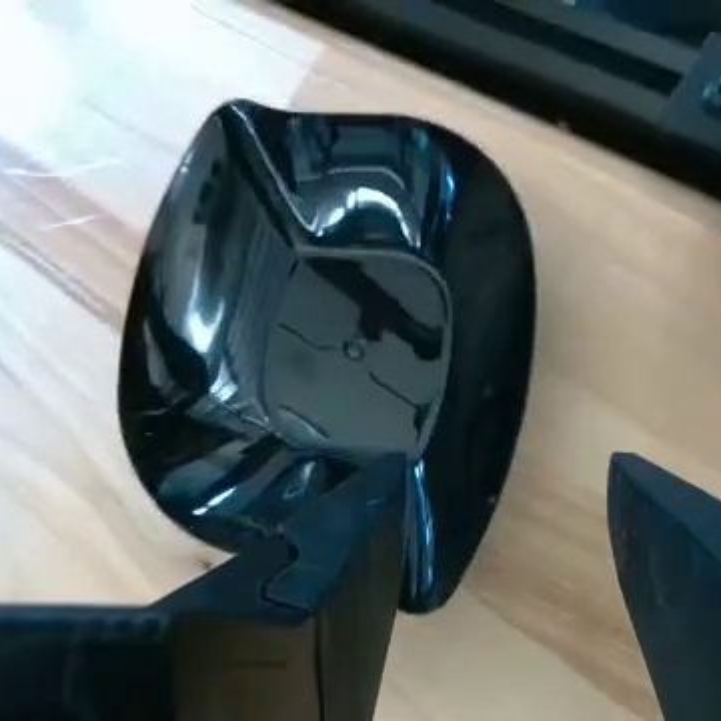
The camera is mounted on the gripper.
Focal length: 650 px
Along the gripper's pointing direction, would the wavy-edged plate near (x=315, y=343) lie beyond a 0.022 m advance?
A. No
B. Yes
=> B
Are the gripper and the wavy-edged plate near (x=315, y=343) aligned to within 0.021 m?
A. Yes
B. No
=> B
